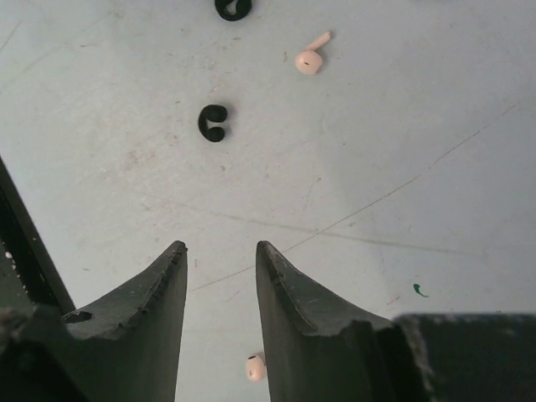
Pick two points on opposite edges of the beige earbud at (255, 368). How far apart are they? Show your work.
Actual span ~ 2.1 cm
Endpoints: (255, 353), (255, 381)
Span in the image = 381 - 353 = 28 px
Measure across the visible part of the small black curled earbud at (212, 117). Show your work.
Actual span ~ 2.6 cm
Endpoints: (209, 140), (214, 104)
Span in the image = sqrt((214 - 209)**2 + (140 - 104)**2) = 36 px
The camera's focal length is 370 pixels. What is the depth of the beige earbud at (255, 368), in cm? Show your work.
Distance = focal length * actual span / span in the image = 370 * 2.1 / 28 = 27.8 cm
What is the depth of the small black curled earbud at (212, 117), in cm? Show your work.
Distance = focal length * actual span / span in the image = 370 * 2.6 / 36 = 26.7 cm
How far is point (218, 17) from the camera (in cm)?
26.5
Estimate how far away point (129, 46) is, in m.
0.28
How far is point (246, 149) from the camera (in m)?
0.27
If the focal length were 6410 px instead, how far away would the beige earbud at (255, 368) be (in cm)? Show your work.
Distance = focal length * actual span / span in the image = 6410 * 2.1 / 28 = 480.8 cm
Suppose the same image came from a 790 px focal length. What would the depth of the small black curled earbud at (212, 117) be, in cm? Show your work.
Distance = focal length * actual span / span in the image = 790 * 2.6 / 36 = 57.1 cm
